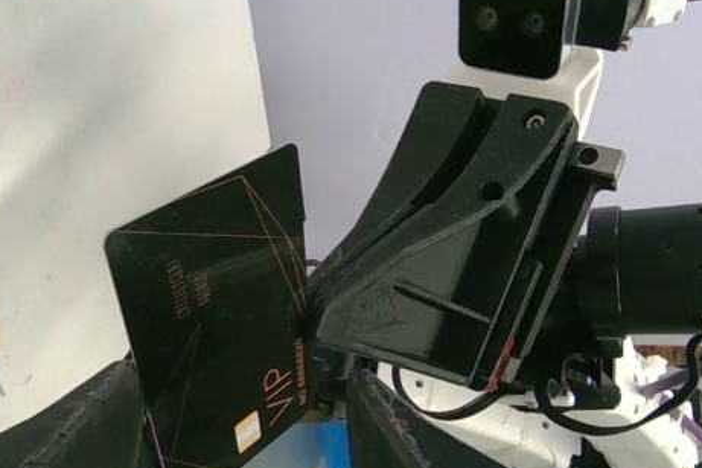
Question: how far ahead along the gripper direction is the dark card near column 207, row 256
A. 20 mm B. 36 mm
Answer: A. 20 mm

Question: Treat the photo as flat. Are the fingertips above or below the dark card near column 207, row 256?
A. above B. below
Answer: B. below

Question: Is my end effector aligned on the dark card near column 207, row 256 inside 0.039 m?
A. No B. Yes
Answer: B. Yes

